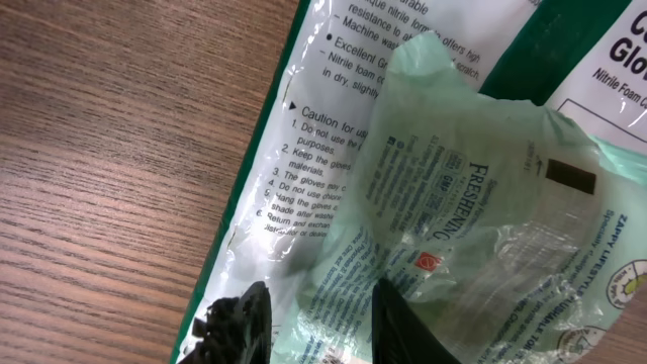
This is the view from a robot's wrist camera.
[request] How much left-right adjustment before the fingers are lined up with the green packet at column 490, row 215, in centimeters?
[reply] It comes to 3.7 cm to the right.
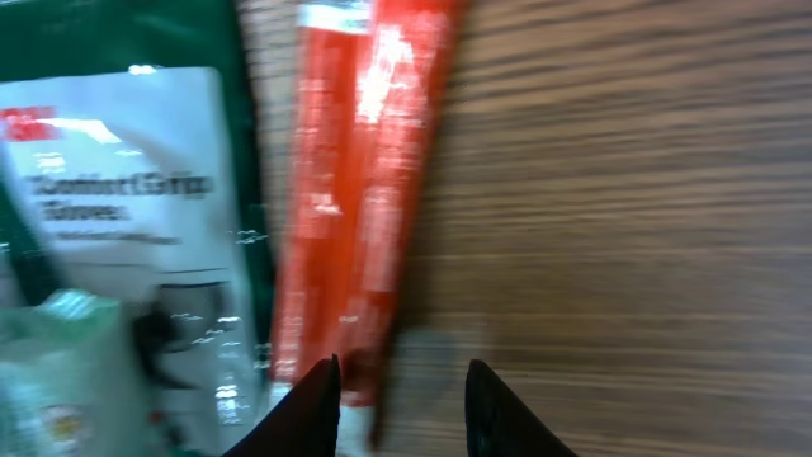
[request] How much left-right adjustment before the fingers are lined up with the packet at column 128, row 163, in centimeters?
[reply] It comes to 6.7 cm to the left.
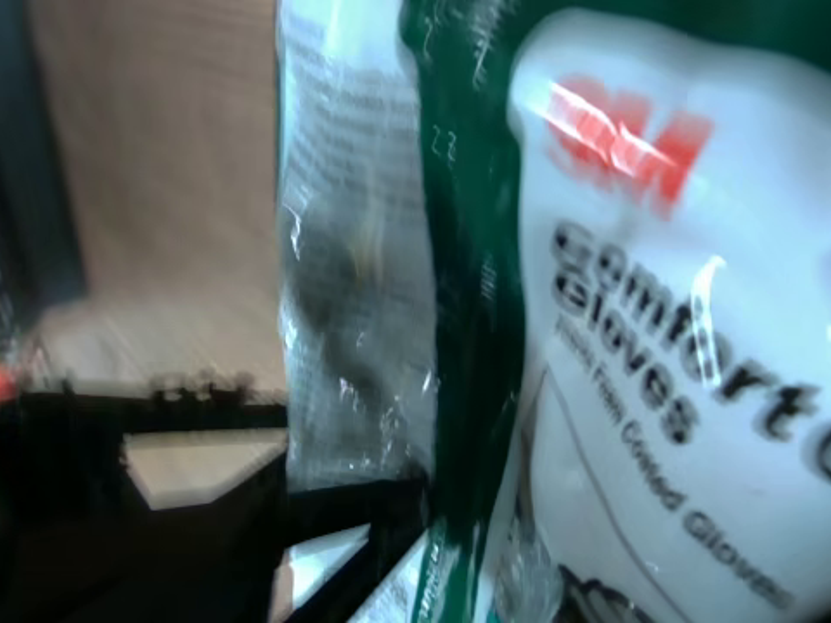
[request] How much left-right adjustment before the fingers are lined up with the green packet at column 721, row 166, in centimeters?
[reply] It comes to 3.3 cm to the right.
